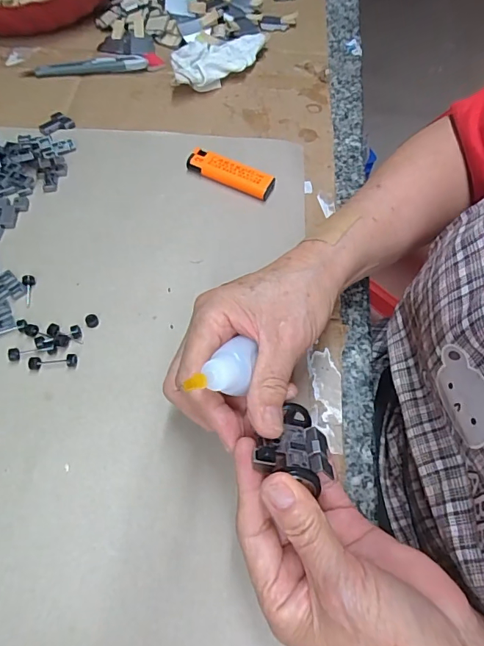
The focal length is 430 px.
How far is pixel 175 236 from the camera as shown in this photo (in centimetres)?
36.5

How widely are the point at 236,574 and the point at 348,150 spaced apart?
0.391m

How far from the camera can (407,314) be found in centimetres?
29.1

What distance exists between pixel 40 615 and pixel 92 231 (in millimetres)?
270

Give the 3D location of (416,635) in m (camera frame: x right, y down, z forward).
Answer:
(0.071, 0.127, 0.177)

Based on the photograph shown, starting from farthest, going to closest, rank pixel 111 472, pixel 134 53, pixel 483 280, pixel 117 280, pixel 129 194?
pixel 134 53
pixel 129 194
pixel 117 280
pixel 111 472
pixel 483 280

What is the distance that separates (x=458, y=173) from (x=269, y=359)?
22.0 centimetres

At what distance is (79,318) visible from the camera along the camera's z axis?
0.325 m

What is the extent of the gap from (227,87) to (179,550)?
17.23 inches

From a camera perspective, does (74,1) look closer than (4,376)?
No

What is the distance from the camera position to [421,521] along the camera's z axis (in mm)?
280

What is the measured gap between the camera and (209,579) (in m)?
0.247

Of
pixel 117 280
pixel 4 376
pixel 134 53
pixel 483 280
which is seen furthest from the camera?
pixel 134 53

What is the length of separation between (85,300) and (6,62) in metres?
0.344

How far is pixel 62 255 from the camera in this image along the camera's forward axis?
358mm

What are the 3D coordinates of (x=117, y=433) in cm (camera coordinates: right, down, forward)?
(-8.0, 7.1, 28.4)

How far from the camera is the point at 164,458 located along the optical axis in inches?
10.81

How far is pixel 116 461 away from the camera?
0.903ft

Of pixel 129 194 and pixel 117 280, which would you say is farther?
pixel 129 194

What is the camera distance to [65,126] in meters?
0.424

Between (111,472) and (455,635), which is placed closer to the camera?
(455,635)

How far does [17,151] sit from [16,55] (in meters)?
0.171

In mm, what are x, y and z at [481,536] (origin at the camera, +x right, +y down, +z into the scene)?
(116, 103, 208)
